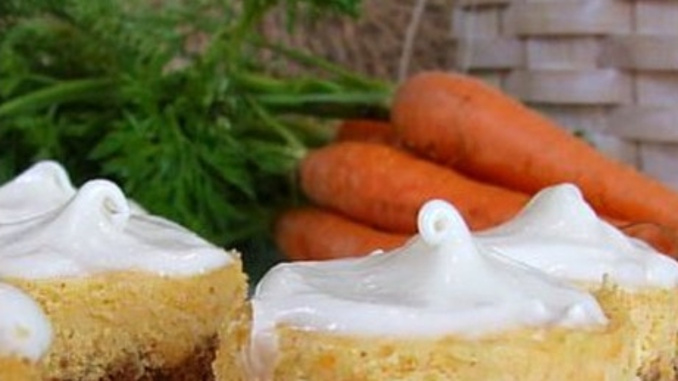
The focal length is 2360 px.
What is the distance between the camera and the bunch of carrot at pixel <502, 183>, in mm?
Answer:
The camera is 499 mm from the bunch of carrot at pixel <502, 183>.
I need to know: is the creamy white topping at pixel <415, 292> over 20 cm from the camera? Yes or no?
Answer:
Yes
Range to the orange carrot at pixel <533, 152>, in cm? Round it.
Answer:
Close to 49 cm.
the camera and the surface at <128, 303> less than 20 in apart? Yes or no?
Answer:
Yes
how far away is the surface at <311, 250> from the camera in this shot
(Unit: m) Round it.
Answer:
Around 0.52 m.
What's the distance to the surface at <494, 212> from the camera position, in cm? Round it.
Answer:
The surface at <494, 212> sits about 48 cm away.
